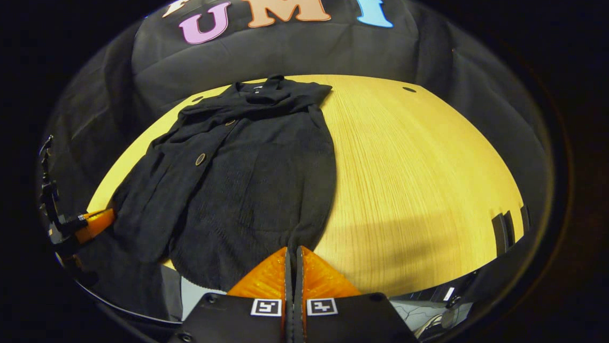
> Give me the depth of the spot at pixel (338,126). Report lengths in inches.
around 12.2 in
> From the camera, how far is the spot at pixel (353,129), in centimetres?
around 30.0 cm
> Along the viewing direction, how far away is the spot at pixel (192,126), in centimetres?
around 33.1 cm
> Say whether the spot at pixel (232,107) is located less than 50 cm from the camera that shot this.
yep
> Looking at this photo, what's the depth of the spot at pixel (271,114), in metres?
around 0.318 m
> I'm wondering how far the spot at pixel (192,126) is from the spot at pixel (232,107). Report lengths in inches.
around 4.3 in
